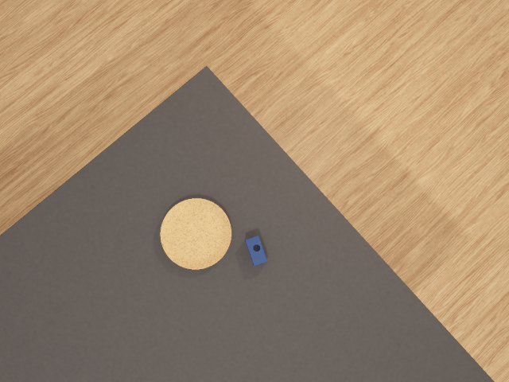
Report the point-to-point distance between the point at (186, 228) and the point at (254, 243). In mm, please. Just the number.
169
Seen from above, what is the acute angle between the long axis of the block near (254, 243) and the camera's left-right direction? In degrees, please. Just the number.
71
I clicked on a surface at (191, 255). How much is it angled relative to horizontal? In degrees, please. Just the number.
1
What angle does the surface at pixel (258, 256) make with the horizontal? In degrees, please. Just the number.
0
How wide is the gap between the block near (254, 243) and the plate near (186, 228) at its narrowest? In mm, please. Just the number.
34
